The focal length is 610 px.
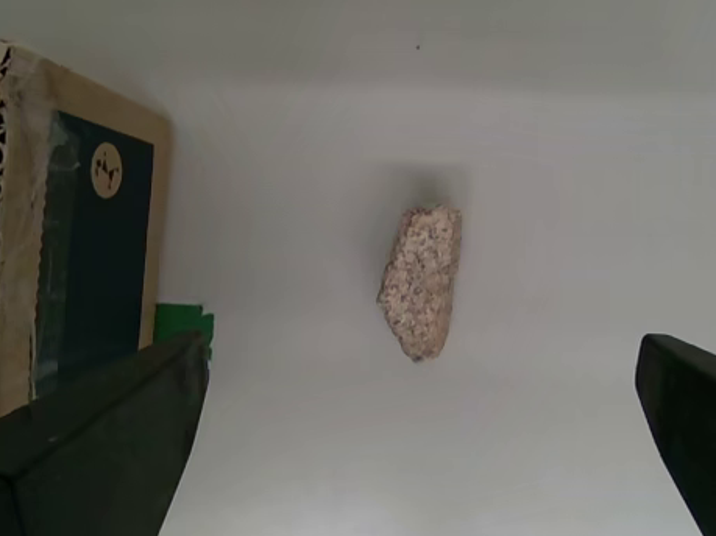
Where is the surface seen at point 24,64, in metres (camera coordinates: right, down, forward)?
(-0.099, -0.060, 0.179)

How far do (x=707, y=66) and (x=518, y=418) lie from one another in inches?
6.96

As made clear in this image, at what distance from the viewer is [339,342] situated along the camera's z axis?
286mm

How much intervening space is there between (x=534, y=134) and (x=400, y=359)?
0.12m

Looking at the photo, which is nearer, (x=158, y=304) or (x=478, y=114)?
(x=478, y=114)

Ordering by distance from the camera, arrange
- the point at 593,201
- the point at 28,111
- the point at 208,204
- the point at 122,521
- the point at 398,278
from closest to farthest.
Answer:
the point at 122,521
the point at 28,111
the point at 398,278
the point at 593,201
the point at 208,204

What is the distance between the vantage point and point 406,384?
28.2 centimetres

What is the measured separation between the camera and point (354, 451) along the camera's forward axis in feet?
0.94

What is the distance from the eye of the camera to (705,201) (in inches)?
10.27

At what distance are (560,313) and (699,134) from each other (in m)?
0.10

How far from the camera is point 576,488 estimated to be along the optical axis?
0.27m

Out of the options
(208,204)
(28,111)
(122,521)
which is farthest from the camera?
(208,204)

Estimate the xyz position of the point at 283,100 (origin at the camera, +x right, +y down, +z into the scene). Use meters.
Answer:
(-0.035, -0.079, 0.285)

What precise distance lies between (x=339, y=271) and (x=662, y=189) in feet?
0.49

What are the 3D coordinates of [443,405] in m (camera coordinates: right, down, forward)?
(0.040, 0.063, 0.280)

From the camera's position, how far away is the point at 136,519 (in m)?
0.08

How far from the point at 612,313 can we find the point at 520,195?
6.7 cm

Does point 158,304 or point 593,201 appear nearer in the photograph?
point 593,201

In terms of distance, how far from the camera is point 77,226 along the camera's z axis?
21.7 centimetres

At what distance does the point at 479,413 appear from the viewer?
278mm

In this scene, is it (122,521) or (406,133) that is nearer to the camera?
(122,521)

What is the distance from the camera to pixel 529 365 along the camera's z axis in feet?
0.90
